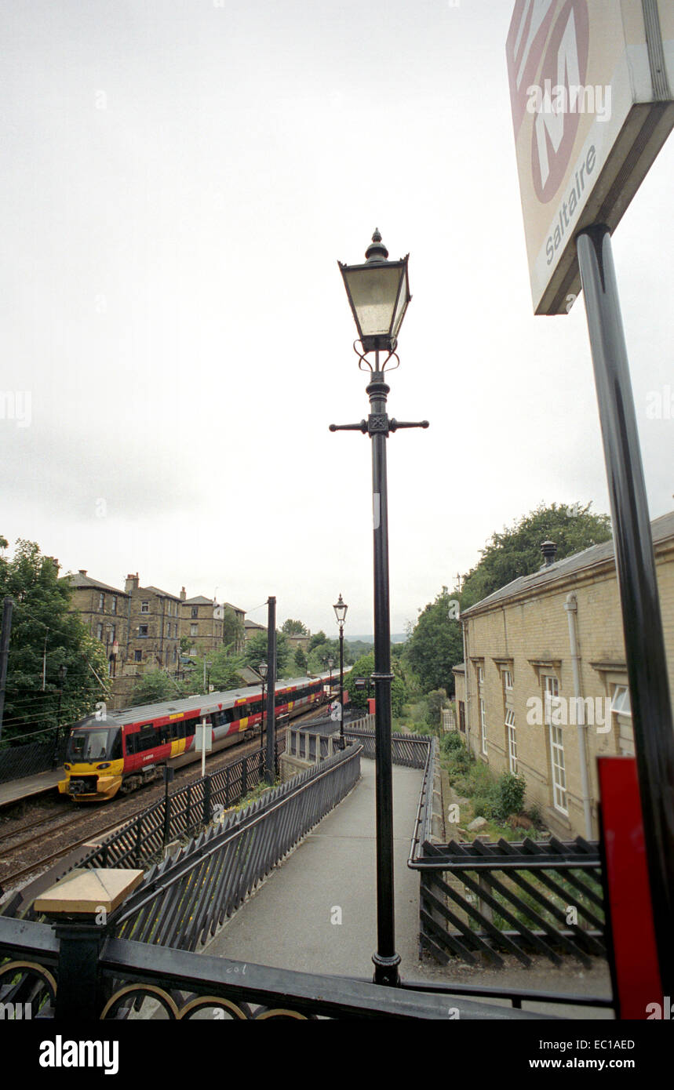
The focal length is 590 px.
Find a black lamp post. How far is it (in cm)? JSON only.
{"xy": [380, 334], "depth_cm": 345.7}
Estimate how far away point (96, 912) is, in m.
2.790
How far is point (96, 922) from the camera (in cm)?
280.9
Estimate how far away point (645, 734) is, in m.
1.751
